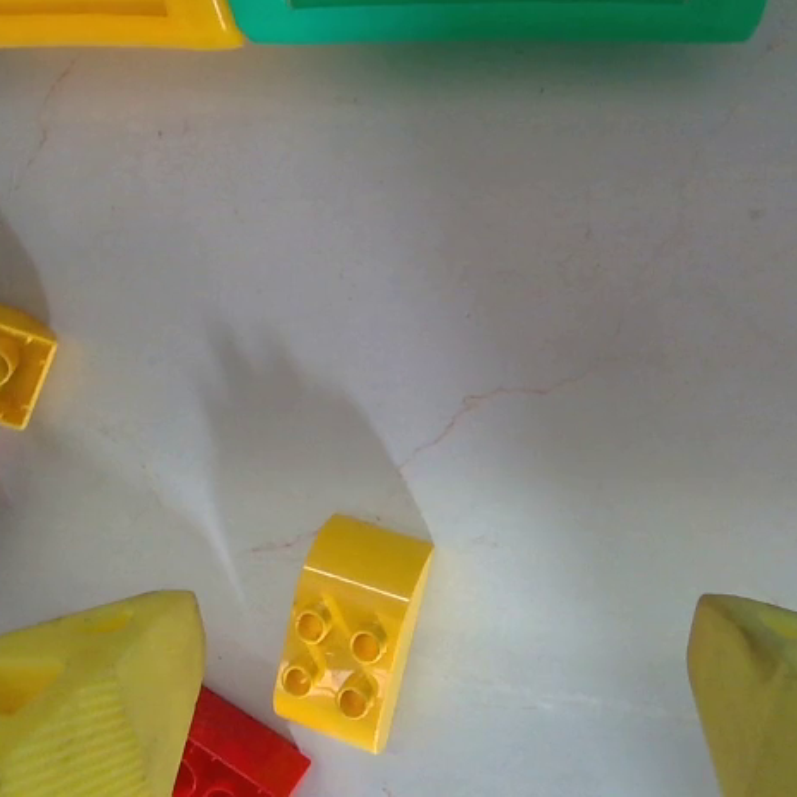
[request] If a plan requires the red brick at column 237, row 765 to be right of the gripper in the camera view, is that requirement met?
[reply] no
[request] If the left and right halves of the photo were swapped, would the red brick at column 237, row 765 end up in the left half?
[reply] no
